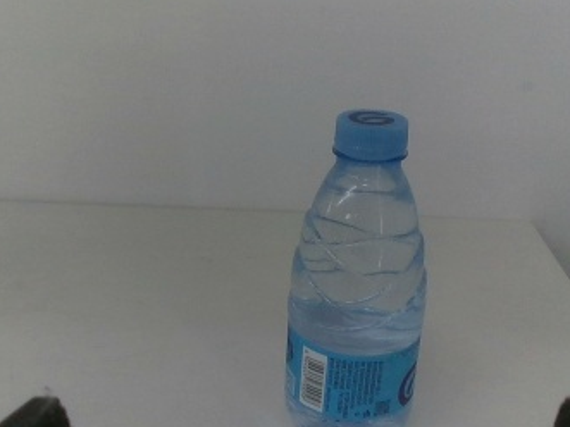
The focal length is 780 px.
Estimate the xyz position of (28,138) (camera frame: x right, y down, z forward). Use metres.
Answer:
(-0.204, -0.059, 0.617)

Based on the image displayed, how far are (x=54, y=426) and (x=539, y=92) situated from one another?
1.828ft

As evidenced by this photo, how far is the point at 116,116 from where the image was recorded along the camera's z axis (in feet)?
1.999

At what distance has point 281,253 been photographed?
579 millimetres

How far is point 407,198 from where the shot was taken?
13.84 inches

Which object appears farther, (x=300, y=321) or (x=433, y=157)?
(x=433, y=157)

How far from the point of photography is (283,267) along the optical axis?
55.8cm

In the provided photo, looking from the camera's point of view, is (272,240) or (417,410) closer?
(417,410)

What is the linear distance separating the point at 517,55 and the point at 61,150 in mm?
358

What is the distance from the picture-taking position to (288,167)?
0.627m

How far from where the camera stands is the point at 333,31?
0.582 meters

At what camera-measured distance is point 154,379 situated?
0.425 m

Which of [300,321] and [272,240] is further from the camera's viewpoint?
[272,240]

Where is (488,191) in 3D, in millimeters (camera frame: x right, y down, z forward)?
(164, -17, 636)

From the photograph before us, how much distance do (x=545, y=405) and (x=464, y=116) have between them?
0.849ft

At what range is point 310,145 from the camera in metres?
0.620

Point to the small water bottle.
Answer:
(360, 284)

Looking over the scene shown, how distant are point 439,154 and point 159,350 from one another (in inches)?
11.41
